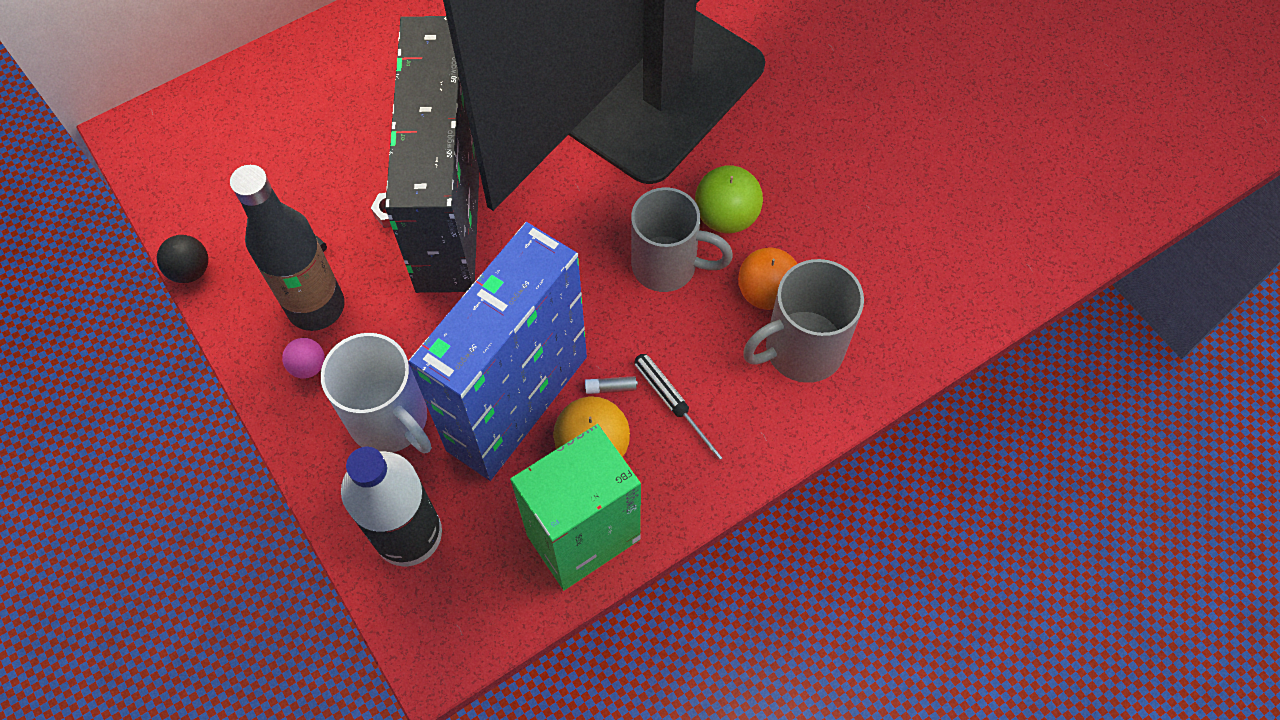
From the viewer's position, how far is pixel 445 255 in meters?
1.15

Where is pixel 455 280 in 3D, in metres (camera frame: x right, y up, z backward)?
(-0.185, 0.080, -1.198)

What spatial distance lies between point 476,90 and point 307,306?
0.29 metres

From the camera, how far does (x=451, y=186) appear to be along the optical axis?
1.08 meters

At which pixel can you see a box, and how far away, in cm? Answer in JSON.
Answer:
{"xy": [579, 506], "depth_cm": 95.3}

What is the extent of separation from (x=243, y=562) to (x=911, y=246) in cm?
135.7

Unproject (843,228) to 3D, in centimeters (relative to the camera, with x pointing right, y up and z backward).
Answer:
(21.4, 13.8, -125.5)

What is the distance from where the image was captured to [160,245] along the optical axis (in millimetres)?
1199

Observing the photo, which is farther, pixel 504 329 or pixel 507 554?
pixel 507 554

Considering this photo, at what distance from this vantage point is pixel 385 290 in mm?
1222

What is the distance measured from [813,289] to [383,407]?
1.398ft

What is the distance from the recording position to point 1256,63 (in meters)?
1.34

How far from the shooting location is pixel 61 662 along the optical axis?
1997 millimetres

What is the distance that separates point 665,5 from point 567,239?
257 mm

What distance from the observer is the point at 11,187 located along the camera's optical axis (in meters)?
2.38

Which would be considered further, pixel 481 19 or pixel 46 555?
pixel 46 555

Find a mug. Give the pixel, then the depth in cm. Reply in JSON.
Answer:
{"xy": [815, 309], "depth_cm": 120.1}

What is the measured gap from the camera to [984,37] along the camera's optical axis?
4.459ft

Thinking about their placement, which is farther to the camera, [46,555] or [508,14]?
[46,555]
